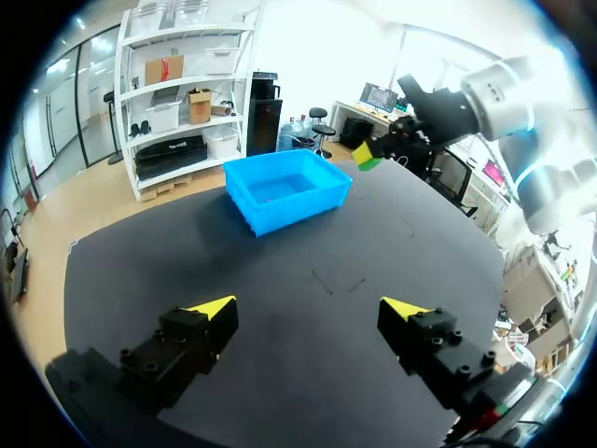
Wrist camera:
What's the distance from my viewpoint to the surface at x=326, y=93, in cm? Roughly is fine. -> around 220 cm
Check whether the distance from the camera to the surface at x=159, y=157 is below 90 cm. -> no
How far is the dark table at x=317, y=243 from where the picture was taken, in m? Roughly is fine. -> around 0.35 m
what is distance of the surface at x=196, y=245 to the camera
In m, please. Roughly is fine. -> around 0.30 m
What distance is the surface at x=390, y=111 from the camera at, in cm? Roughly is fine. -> around 230 cm
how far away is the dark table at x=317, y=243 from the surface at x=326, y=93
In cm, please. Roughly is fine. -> around 262 cm
